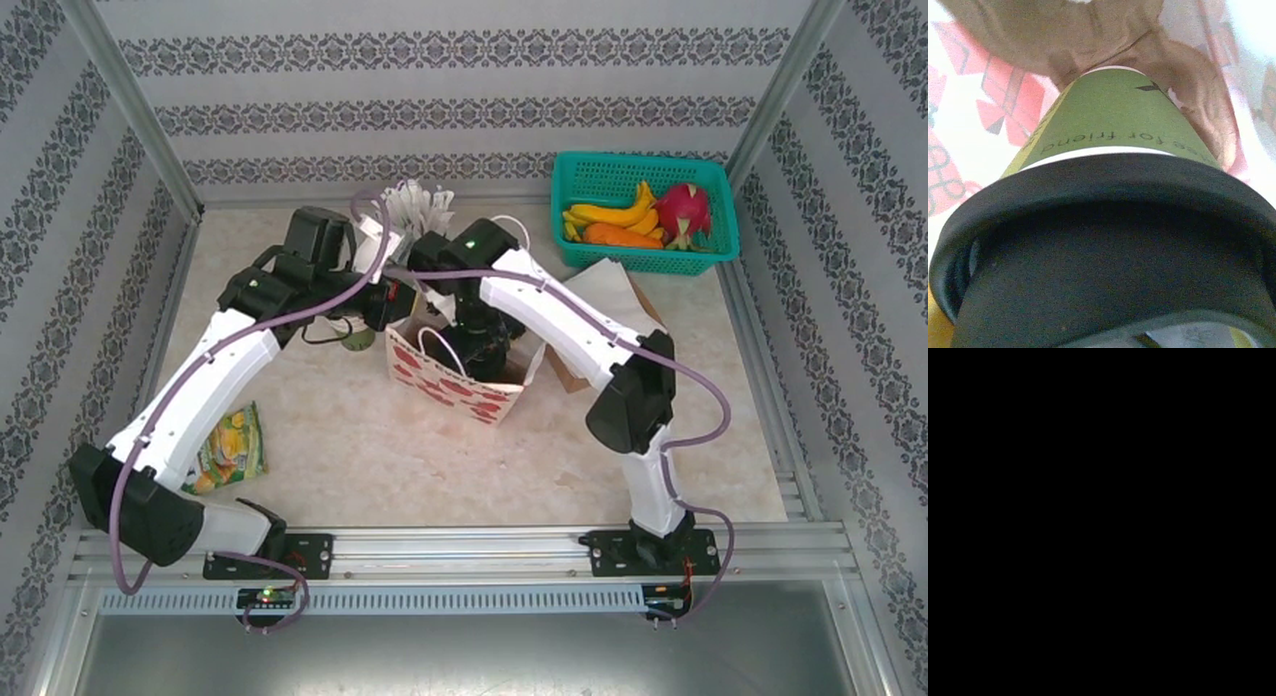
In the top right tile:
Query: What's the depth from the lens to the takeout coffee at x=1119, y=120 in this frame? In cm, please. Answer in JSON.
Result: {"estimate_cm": 8.4}
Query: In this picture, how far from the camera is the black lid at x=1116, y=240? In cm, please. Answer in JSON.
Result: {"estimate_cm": 5.5}
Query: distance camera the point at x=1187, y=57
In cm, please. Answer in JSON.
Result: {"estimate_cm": 16.7}
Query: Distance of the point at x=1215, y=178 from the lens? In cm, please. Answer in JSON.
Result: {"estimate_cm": 5.9}
